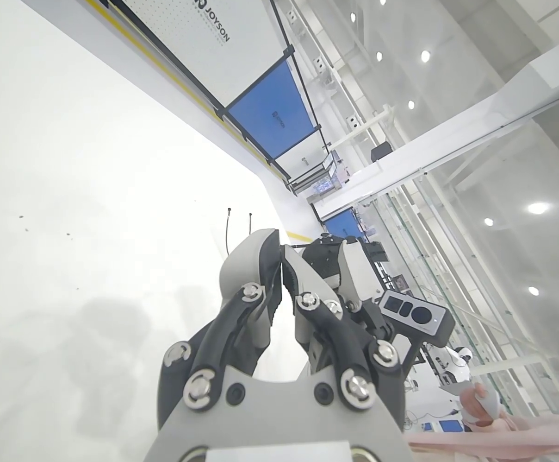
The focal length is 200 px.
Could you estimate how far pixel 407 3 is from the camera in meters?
2.95

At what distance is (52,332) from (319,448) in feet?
0.64

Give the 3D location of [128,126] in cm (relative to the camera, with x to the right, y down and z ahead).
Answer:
(-21.2, -14.6, 29.0)

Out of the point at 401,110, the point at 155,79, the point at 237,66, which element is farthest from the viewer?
the point at 401,110

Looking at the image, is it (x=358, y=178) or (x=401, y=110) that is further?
(x=401, y=110)

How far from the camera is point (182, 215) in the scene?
0.31m

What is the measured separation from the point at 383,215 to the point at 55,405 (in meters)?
4.73

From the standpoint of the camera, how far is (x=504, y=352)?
352.9cm

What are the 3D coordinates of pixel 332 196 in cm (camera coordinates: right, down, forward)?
(87.2, -56.0, 338.5)

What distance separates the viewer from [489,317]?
12.026ft

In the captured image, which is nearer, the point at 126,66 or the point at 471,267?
the point at 126,66

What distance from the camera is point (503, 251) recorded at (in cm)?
330.7

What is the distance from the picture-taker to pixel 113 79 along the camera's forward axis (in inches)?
11.92

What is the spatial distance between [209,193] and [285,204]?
203.4 centimetres

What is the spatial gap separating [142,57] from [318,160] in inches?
76.76

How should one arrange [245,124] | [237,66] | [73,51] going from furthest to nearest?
[245,124] → [237,66] → [73,51]

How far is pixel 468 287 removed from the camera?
3.84m

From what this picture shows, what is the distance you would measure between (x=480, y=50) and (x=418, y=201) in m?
2.22

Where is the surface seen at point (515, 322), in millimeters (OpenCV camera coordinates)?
(3852, 1497, 3373)

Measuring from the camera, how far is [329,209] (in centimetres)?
337.0

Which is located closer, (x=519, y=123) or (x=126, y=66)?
(x=126, y=66)

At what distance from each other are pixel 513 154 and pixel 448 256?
6.347ft

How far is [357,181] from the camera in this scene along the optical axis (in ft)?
10.54
